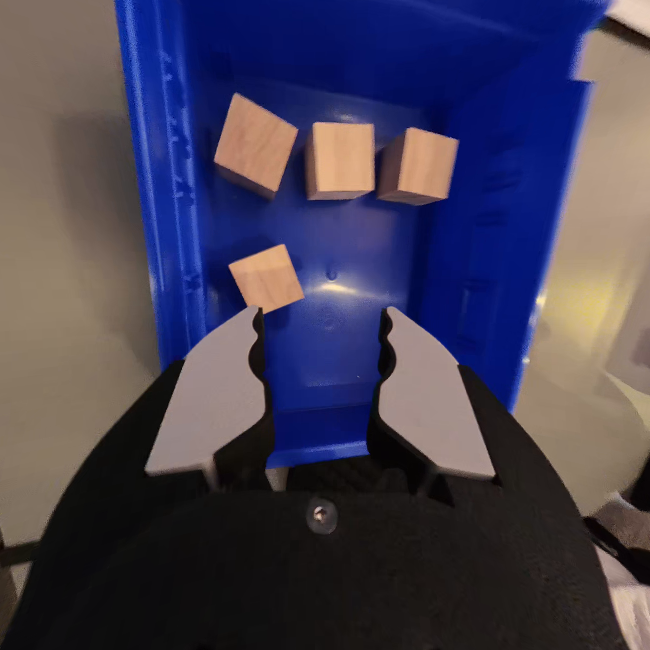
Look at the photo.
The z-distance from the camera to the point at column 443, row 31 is 148 mm.
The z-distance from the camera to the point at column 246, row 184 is 186 mm.
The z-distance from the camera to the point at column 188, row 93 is 145 mm.
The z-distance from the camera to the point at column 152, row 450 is 63 mm.
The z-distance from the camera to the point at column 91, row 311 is 199 mm.
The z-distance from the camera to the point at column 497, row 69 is 173 mm.
